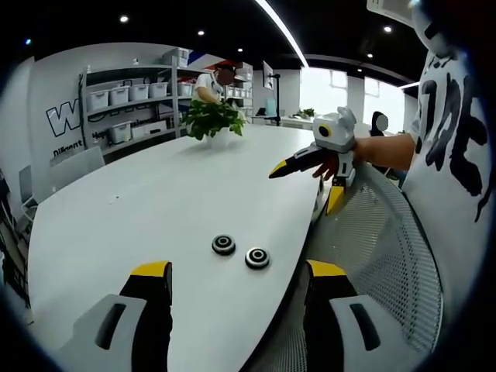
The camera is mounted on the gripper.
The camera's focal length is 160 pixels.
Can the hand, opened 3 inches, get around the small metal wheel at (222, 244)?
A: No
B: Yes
B
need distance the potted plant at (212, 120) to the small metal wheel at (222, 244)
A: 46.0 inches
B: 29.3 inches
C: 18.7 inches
B
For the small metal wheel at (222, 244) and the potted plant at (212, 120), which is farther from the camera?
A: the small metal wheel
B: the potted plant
B
